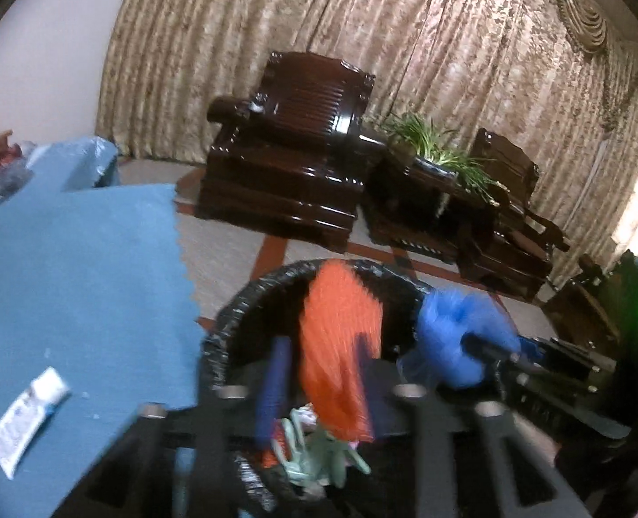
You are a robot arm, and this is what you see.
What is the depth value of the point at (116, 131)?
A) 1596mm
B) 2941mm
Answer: A) 1596mm
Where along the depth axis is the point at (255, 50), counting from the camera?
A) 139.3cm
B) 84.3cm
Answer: A) 139.3cm
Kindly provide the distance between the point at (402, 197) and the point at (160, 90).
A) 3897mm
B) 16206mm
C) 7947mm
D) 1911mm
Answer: D) 1911mm
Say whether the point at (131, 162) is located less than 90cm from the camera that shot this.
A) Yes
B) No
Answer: B) No
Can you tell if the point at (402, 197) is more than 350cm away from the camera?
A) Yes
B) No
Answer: B) No
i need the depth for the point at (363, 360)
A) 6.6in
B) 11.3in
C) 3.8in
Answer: C) 3.8in
